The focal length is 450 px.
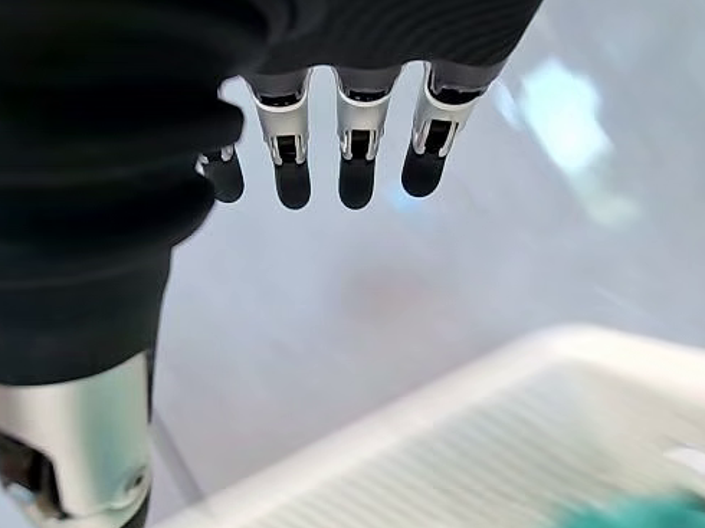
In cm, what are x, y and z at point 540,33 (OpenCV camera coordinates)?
(15.9, -19.6, 42.2)

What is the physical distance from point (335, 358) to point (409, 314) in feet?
0.285

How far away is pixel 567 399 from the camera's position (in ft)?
0.962

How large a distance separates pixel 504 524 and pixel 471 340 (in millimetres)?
158

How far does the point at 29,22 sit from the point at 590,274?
421 millimetres

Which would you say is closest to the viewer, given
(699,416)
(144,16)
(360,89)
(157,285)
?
(144,16)

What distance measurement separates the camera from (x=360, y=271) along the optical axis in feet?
1.456

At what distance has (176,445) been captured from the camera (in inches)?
19.13

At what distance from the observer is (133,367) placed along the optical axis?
0.080 m

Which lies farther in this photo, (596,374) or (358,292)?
(358,292)

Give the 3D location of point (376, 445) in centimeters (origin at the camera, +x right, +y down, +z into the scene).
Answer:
(1.7, 12.8, 31.3)

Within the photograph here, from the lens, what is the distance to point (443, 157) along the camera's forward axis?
169mm

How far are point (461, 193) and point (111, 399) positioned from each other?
38.4 cm

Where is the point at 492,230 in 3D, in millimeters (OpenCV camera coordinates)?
(123, -28, 416)

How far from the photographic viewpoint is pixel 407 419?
1.031 ft

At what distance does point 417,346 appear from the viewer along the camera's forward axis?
0.430 meters

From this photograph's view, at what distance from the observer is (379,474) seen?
1.018 ft

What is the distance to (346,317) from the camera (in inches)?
17.62

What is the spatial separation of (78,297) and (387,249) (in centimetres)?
38.5

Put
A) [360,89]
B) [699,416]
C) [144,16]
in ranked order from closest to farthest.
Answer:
[144,16]
[360,89]
[699,416]

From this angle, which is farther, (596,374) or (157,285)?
(596,374)

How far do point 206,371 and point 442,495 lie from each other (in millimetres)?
287

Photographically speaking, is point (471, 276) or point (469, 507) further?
point (471, 276)
